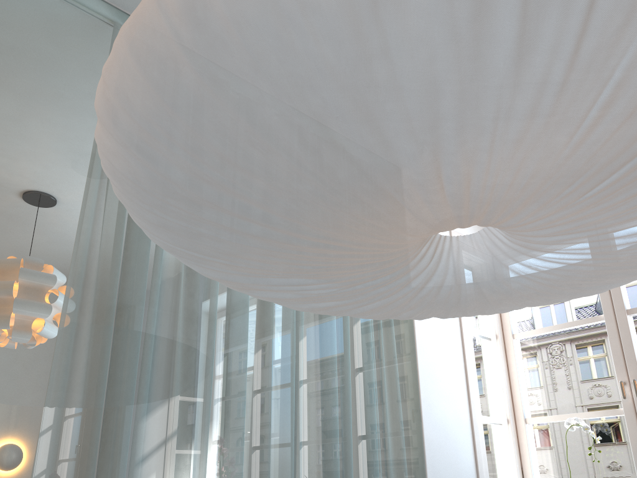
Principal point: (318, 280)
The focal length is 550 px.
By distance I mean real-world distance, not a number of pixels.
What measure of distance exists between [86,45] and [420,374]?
6.94 feet

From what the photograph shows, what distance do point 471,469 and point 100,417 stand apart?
6.69 ft

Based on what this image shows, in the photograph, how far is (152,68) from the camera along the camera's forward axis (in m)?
0.76

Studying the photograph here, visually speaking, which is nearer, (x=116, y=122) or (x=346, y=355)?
(x=116, y=122)

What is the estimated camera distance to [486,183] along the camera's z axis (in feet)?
2.75

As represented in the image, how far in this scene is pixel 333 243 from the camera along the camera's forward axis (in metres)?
1.03

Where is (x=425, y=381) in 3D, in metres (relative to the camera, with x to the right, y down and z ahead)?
(0.56, 0.53, 2.88)

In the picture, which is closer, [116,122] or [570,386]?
[116,122]

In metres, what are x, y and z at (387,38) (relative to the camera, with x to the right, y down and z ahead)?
(0.08, -0.28, 0.64)

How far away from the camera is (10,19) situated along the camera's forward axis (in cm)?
183

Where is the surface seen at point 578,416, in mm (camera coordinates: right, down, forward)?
(1485, 779, 3145)

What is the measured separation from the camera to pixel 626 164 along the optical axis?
80 cm

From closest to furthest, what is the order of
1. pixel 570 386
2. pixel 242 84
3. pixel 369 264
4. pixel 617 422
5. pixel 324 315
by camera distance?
pixel 242 84
pixel 369 264
pixel 324 315
pixel 617 422
pixel 570 386

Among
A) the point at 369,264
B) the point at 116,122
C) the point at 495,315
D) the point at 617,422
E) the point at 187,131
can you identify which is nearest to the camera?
the point at 187,131

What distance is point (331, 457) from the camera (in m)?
2.29

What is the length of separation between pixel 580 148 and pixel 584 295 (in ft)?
2.46

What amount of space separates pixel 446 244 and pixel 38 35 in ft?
5.26

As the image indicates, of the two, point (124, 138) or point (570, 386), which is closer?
point (124, 138)

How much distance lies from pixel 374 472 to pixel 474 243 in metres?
1.54

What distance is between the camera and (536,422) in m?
3.31

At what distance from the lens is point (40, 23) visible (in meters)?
1.91

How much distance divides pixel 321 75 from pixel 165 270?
4.70 feet

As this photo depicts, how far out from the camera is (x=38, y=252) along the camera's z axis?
1.69 m
